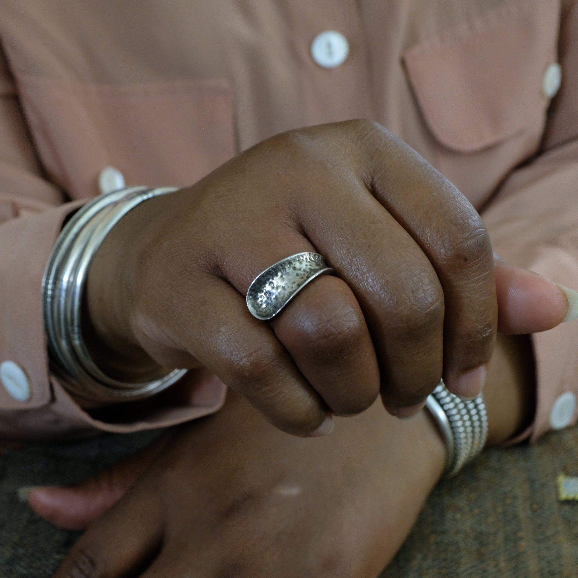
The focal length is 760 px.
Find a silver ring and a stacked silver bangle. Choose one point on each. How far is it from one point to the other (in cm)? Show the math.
Silver ring: pixel (283, 283), depth ~ 19.4 cm
Stacked silver bangle: pixel (72, 296), depth ~ 27.0 cm
Gap in the image plane ~ 7.1 cm
Depth gap = 27.0 - 19.4 = 7.6 cm
Distance = sqrt(gap in the image plane**2 + depth gap**2) = sqrt(7.1**2 + 7.6**2) = 10.4 cm
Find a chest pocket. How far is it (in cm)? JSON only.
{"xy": [129, 130], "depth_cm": 35.9}
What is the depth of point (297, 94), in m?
0.354
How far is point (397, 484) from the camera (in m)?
0.274
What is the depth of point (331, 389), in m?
0.203
